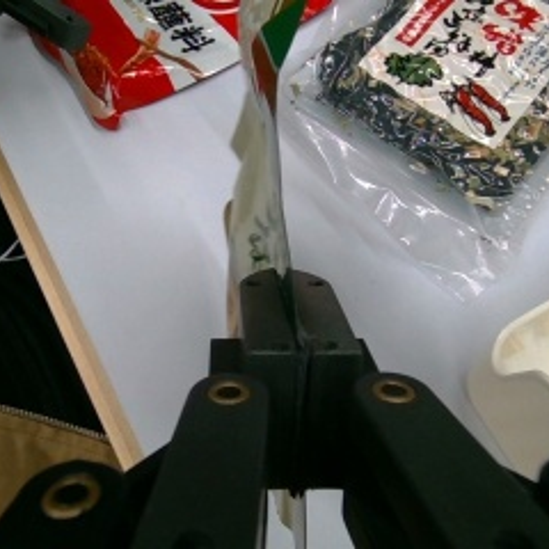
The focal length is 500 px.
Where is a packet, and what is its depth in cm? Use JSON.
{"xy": [161, 46], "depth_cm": 34.2}
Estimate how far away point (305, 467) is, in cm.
8.0
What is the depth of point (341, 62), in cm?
31.6
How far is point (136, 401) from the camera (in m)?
0.266
